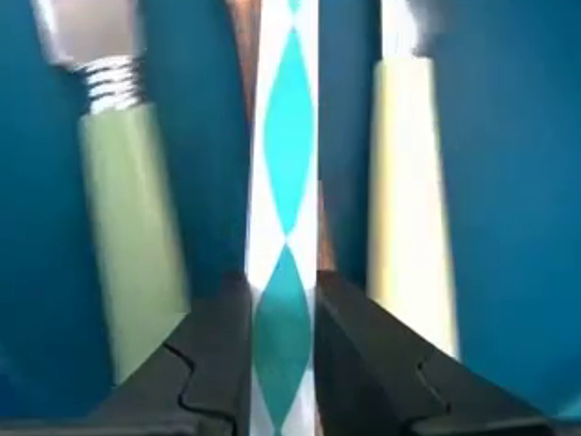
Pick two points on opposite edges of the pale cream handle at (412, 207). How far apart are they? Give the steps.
Physical size ≈ 1.5 cm
Edges: (371, 211), (444, 205)
Size in pixels = √((444 - 371)² + (211 - 205)²) = 73 px
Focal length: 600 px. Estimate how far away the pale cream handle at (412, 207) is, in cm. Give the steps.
Depth = focal length × physical size / size in pixels = 600 × 1.5 / 73 = 12.3 cm
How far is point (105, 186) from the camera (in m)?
0.114
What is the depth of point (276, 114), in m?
0.104
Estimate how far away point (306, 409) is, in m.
0.097
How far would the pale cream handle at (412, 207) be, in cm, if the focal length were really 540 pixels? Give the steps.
Depth = focal length × physical size / size in pixels = 540 × 1.5 / 73 = 11.1 cm
